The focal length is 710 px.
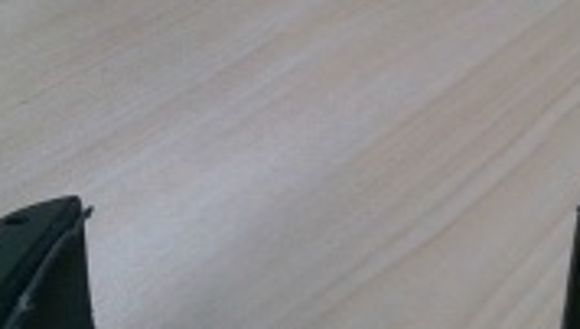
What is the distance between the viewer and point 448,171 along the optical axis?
0.18 meters

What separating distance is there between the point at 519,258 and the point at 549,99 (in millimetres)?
53

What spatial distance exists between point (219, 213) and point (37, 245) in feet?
0.25

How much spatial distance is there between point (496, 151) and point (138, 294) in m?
0.10

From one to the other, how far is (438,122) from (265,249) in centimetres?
6.1

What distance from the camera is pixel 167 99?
169 millimetres

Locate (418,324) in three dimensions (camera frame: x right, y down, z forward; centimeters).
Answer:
(2.8, 3.5, 15.6)

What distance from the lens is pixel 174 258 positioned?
0.15m

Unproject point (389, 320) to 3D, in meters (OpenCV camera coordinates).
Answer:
(0.022, 0.034, 0.155)

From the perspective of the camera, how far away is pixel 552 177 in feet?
0.61

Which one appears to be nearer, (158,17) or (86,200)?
(86,200)

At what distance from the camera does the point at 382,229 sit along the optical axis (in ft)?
0.55

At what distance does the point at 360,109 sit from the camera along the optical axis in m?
0.18

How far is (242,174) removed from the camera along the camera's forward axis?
16.4 cm

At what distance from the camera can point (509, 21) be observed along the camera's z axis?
0.701 feet

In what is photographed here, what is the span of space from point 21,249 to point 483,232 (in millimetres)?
121

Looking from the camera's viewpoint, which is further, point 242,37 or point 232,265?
point 242,37

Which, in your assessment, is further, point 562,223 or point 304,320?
point 562,223

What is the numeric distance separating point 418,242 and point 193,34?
0.08m

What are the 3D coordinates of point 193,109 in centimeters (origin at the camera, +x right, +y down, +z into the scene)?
(-2.3, -1.3, 17.0)

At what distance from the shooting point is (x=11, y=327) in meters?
0.07
